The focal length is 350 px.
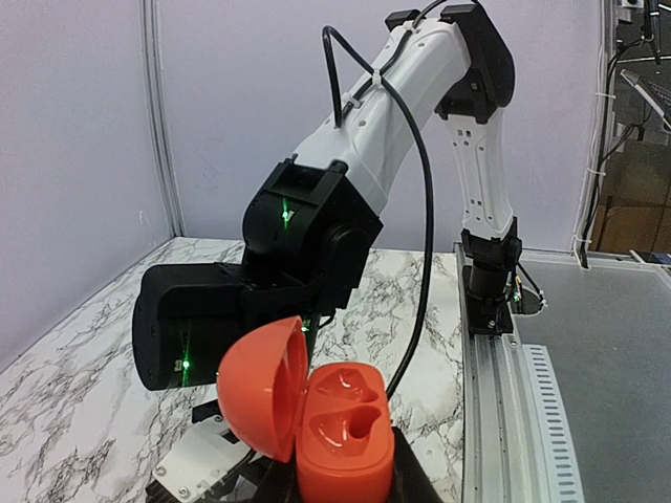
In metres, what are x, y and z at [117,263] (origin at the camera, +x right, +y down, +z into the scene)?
(-0.525, 0.012, 0.718)

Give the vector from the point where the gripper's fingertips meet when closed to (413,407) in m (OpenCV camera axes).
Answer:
(0.080, 0.115, 0.278)

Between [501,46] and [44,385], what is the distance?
726mm

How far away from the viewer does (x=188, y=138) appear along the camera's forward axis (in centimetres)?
80.6

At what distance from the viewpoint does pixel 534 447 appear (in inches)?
11.92

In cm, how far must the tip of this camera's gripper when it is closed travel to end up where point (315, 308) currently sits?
12.2

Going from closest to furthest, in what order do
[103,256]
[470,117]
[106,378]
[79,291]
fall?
[470,117]
[106,378]
[79,291]
[103,256]

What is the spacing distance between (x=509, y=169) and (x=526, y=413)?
488 mm

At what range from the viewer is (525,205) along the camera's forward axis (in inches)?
26.47

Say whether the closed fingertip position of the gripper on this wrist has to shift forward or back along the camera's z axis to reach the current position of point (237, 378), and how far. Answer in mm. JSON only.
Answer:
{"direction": "back", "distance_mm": 20}

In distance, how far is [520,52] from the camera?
54.0cm

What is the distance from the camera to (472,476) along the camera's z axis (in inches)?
11.22

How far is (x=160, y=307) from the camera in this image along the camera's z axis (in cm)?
16.0

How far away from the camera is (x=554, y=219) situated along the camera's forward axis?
0.665m

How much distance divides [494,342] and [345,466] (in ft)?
1.511

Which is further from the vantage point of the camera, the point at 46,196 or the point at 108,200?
the point at 108,200

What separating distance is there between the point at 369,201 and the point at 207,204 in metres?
0.757

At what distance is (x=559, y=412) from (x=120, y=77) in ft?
3.382

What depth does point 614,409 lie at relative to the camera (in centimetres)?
32.2

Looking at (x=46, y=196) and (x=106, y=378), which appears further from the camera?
(x=46, y=196)

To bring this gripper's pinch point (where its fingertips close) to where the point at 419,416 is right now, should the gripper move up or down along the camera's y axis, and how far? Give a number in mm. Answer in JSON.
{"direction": "down", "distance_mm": 121}

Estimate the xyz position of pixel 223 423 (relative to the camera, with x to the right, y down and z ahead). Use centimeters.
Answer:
(-8.8, 12.3, 23.4)

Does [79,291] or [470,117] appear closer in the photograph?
[470,117]

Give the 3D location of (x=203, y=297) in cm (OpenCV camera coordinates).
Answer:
(-7.3, 2.0, 17.6)

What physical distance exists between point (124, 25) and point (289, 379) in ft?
3.068

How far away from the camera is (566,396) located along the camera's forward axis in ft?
1.168

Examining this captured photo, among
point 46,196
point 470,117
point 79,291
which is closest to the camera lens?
point 470,117
